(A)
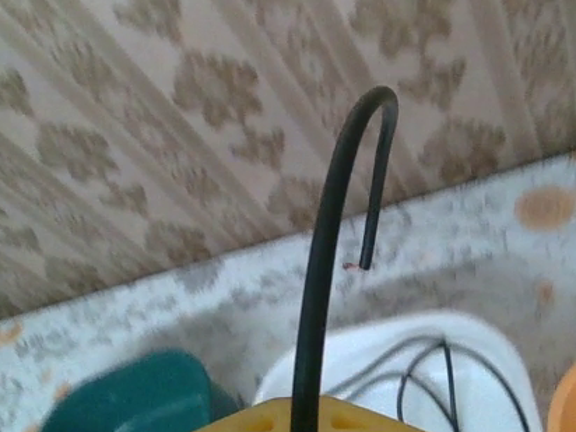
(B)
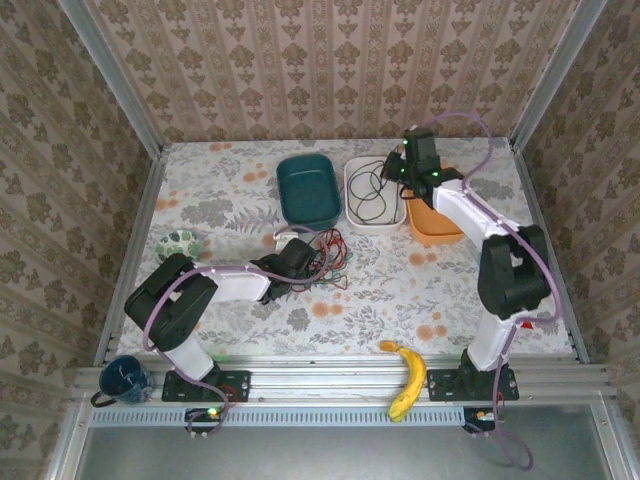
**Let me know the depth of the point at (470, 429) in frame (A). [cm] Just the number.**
32.7

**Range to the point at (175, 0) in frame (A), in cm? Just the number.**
34.0

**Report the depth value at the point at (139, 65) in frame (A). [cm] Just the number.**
37.9

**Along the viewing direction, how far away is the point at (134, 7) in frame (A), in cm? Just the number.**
34.4

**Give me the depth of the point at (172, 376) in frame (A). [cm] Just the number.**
41.6

